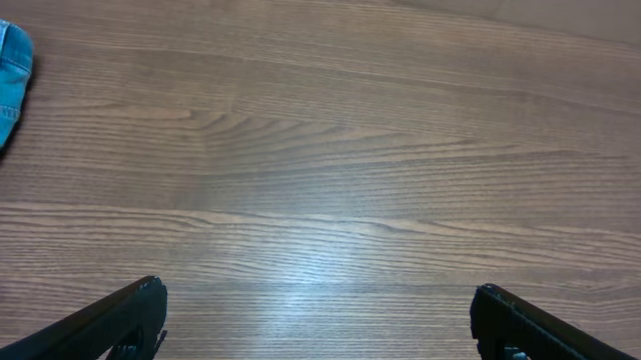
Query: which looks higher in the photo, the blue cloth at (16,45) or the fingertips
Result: the blue cloth at (16,45)
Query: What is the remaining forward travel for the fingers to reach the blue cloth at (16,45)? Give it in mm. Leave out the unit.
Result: 277
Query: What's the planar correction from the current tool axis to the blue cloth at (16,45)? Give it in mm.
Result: left by 304, up by 52
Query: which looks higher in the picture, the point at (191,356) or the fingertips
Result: the fingertips
